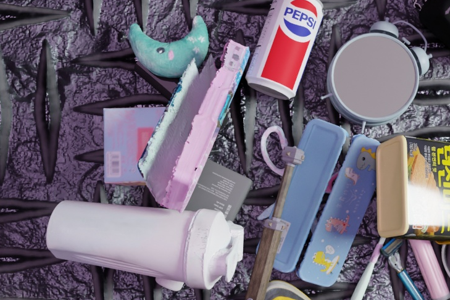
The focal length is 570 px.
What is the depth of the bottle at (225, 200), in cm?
75.0
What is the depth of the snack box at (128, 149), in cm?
72.9
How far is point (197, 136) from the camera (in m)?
0.648
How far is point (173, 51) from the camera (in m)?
0.744
